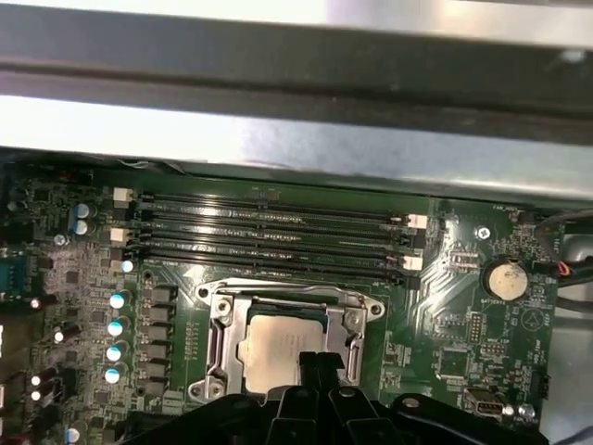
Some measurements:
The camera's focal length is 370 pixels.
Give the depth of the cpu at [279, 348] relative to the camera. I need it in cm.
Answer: Its depth is about 19.6 cm.
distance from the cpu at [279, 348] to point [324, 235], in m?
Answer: Close to 0.065 m.
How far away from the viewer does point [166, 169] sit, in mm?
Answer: The depth is 200 mm.
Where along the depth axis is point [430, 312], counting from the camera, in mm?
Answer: It's roughly 200 mm from the lens.
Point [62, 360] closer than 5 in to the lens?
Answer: No.
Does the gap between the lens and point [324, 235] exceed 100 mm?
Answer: Yes.
